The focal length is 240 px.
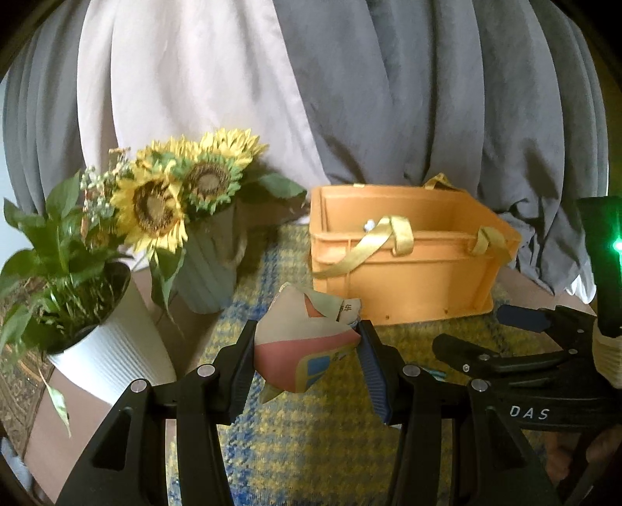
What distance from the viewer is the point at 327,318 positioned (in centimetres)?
10.2

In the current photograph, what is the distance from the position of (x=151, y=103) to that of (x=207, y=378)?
440mm

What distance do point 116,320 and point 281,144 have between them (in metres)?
0.37

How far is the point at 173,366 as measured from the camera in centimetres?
27.3

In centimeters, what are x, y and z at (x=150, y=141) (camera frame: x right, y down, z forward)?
(-27.2, -21.1, 30.6)

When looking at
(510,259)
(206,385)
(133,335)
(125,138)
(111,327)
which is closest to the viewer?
(206,385)

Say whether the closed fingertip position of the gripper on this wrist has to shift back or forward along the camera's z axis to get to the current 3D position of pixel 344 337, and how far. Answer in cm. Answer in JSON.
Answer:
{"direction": "back", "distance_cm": 3.1}

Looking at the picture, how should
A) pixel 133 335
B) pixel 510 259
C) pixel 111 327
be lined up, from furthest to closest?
pixel 510 259 → pixel 133 335 → pixel 111 327

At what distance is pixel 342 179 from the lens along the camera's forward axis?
47.7 centimetres

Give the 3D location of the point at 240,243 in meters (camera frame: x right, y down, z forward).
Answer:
(-0.101, -0.031, 0.345)

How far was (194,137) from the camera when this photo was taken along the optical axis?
351 mm

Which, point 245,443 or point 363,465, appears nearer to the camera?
point 363,465

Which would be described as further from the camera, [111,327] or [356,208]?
[356,208]

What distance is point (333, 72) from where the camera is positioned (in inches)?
11.20

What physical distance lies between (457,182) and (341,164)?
0.24 meters

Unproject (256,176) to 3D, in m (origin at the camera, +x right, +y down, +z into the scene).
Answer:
(-0.083, -0.142, 0.362)

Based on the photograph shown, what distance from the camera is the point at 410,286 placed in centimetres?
28.6

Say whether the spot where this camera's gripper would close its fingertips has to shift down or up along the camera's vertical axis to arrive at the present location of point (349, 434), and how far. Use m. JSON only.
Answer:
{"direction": "down", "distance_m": 0.136}

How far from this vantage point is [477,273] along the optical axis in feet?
0.89

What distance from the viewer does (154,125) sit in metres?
0.29

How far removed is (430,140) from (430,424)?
44.5 cm

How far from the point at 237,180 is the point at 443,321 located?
12.98 inches

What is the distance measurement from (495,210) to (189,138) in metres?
0.67

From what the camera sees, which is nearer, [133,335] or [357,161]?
[133,335]

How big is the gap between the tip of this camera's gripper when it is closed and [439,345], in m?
0.09

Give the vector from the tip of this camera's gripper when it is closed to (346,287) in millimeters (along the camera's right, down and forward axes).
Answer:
(46, -8, 149)

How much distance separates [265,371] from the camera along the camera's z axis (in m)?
0.10
